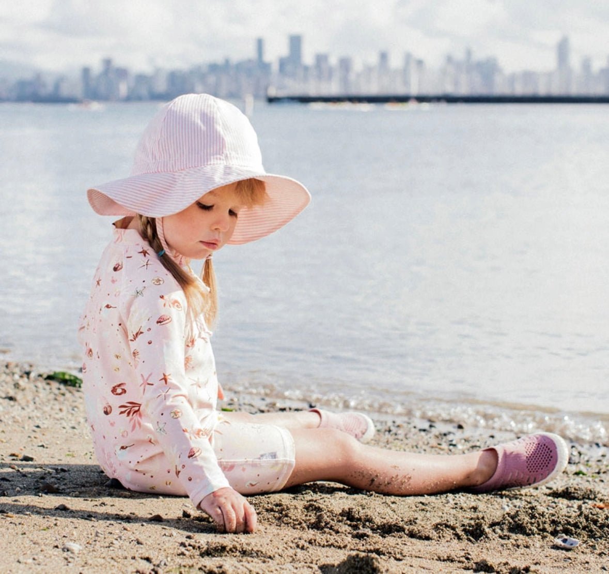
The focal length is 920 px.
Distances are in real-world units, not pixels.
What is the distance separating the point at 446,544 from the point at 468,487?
0.69 metres

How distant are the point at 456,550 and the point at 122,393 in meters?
1.18

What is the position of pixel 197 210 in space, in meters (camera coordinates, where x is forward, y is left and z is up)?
(3.00, 0.35, 0.25)

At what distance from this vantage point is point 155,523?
2840 mm

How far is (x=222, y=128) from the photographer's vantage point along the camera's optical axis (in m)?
3.01

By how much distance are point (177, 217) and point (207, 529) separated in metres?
0.99

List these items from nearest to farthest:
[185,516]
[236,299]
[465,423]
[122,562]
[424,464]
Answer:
[122,562], [185,516], [424,464], [465,423], [236,299]

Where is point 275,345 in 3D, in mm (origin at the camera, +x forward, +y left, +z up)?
(7066, 225, -448)

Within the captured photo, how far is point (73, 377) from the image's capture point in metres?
5.91

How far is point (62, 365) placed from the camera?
6.55m

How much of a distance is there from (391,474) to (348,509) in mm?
353

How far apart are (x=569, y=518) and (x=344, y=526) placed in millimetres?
856

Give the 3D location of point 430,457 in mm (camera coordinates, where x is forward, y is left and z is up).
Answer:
(3615, -493, -668)

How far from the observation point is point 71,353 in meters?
6.91

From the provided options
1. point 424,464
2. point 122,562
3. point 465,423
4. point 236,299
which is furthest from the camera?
point 236,299

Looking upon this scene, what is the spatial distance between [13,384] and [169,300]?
3119 millimetres

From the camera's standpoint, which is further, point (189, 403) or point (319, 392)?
point (319, 392)

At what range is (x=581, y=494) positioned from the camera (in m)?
3.77

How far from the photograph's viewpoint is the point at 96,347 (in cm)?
305

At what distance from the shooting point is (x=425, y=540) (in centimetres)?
299

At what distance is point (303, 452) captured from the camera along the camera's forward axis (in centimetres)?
327

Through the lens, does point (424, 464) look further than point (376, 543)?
Yes

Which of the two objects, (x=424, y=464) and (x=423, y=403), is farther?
(x=423, y=403)
